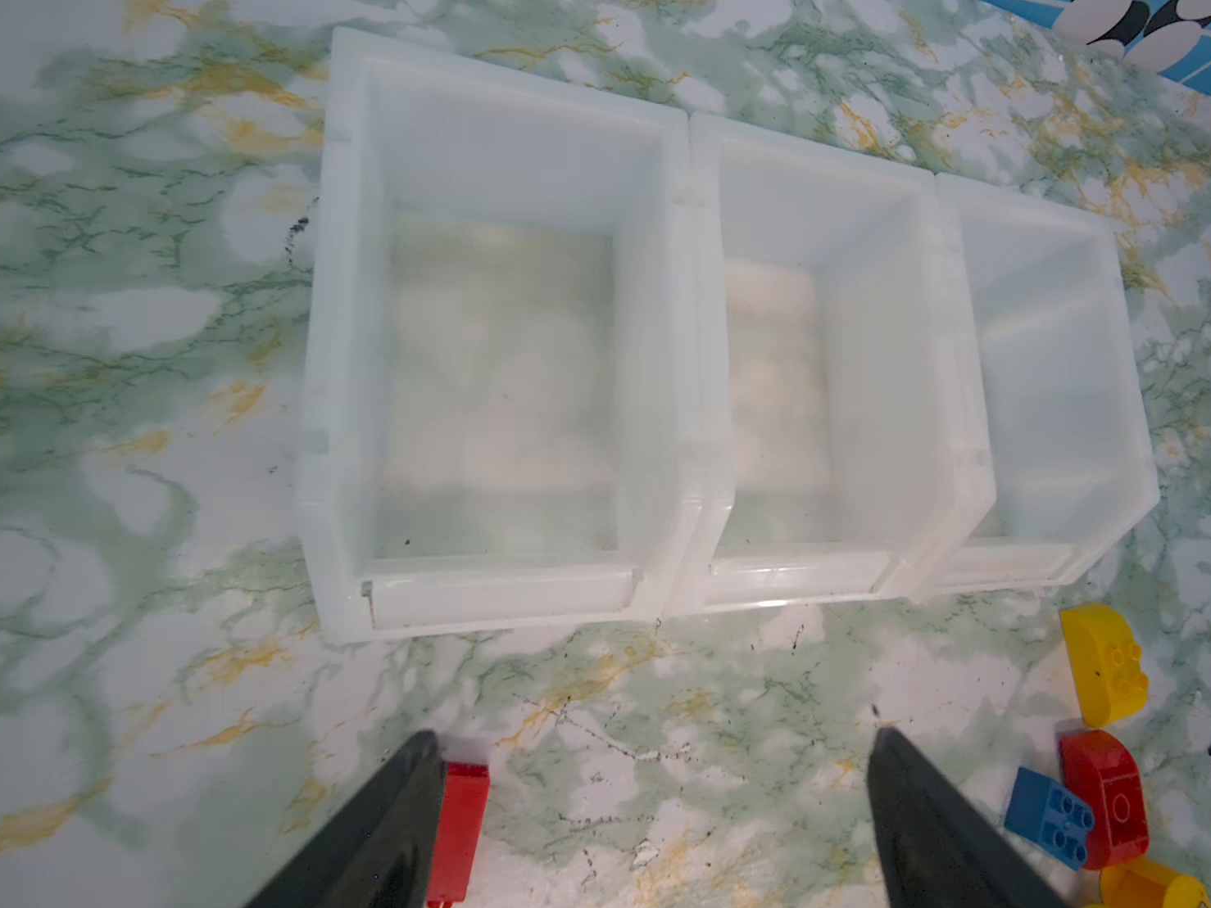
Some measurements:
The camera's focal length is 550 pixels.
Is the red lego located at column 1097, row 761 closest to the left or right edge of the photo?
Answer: Right.
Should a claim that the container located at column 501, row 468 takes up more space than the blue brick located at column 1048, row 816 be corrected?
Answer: No.
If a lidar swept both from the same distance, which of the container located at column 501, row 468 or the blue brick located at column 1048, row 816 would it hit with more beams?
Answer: The container.
